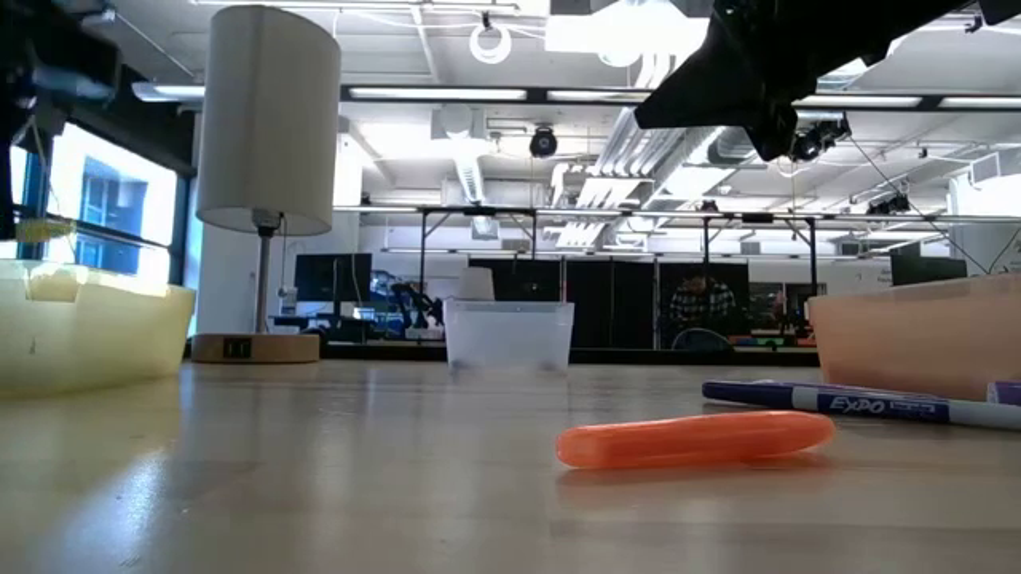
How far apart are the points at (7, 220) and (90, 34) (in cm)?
12.4
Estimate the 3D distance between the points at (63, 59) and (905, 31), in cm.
49.7
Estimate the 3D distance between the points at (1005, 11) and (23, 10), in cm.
56.2
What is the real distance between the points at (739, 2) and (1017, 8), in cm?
14.7
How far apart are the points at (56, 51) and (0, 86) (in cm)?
4.2
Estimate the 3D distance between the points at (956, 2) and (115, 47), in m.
0.50
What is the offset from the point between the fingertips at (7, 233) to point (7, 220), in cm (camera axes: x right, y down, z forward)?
0.7, -0.7, -0.7
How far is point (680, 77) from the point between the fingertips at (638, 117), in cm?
3.5
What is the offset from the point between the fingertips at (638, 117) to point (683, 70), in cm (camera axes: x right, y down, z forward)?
2.3, -2.3, -2.1
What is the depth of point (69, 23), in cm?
31.5
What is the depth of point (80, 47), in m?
0.32
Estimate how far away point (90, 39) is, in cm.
32.2
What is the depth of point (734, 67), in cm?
31.6
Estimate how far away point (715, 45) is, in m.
0.32
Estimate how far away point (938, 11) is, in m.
0.29
